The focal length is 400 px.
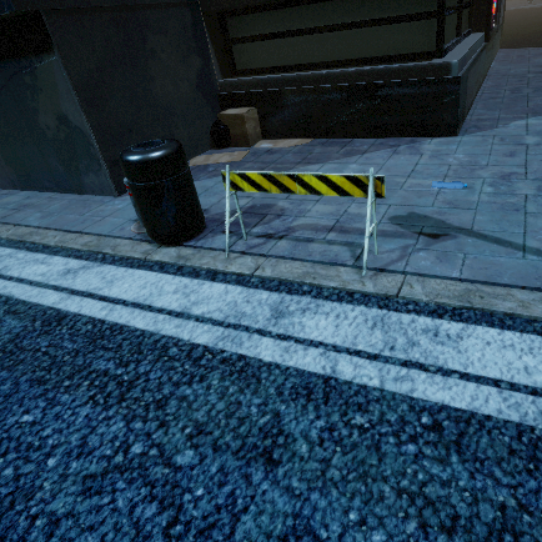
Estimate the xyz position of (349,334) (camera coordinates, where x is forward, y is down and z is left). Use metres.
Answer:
(2.61, 0.42, -0.53)

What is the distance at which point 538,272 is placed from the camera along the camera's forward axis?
267cm

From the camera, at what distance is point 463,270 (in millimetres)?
2866

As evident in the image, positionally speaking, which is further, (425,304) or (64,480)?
(425,304)

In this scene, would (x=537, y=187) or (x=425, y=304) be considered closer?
(x=425, y=304)

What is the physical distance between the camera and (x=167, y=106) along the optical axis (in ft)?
20.6

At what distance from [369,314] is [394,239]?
3.18ft

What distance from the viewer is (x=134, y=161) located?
369 centimetres

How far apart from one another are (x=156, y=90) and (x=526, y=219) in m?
5.25

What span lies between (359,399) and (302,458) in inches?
17.6

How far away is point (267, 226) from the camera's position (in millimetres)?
4117

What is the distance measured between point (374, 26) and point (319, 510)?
21.1 ft

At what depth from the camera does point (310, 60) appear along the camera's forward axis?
6.62 meters

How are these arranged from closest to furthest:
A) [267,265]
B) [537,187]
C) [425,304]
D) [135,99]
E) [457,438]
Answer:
[457,438], [425,304], [267,265], [537,187], [135,99]

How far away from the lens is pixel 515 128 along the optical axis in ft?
18.0

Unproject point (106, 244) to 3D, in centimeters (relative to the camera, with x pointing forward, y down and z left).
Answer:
(452, -29, 173)

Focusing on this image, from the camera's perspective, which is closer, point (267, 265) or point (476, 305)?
point (476, 305)

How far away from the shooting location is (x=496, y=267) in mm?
2814

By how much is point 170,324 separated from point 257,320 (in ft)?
2.22

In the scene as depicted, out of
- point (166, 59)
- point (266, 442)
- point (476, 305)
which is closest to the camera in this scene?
point (266, 442)

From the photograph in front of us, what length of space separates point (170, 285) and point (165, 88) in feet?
12.9

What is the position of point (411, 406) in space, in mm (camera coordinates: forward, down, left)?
(2049, 720, -751)

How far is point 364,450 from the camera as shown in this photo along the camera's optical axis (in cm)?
191
